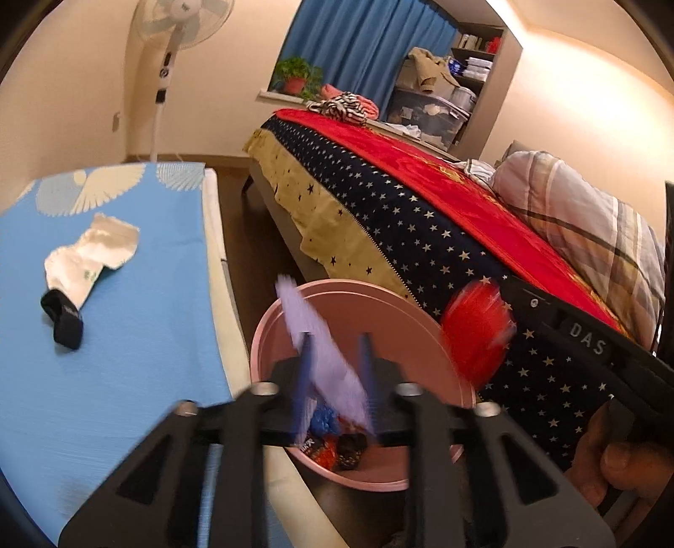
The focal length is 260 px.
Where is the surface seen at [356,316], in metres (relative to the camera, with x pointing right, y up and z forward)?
(0.026, -0.056, 0.352)

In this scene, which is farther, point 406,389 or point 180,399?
point 180,399

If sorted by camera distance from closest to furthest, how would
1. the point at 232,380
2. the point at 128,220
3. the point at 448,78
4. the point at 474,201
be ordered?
the point at 232,380
the point at 128,220
the point at 474,201
the point at 448,78

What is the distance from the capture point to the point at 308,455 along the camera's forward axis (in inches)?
12.95

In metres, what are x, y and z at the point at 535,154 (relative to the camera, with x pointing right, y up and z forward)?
(0.603, 0.369, 0.553)

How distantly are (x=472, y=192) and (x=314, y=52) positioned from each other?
6.535 feet

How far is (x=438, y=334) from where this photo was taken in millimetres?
318

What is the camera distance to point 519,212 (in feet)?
2.091

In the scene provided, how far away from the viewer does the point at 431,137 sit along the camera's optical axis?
1.970 m

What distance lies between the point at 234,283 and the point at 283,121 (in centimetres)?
58.0

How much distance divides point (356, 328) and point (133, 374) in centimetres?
28.5

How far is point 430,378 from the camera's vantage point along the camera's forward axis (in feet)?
1.033

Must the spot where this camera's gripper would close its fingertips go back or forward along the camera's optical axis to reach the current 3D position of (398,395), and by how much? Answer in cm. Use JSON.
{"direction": "back", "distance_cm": 5.8}

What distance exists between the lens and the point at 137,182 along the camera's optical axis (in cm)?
33.8

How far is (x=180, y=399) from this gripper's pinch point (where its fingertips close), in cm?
12.5

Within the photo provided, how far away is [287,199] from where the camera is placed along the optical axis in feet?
2.223

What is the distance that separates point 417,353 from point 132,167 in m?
0.607

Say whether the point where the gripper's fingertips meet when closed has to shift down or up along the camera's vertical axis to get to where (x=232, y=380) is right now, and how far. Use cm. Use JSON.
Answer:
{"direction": "down", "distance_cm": 4.4}

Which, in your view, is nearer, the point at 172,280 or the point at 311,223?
the point at 172,280

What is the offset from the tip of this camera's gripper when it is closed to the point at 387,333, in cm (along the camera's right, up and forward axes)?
(7.2, -4.7, 22.4)

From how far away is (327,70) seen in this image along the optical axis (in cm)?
169.0

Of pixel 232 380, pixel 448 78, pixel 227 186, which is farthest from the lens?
pixel 448 78

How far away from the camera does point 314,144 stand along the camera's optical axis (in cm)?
58.1

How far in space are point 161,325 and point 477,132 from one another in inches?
111.14

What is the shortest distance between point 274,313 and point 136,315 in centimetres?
14.0

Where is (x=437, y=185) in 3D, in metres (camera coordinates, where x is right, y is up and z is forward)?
(0.169, 0.152, 0.396)

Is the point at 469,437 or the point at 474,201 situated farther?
the point at 474,201
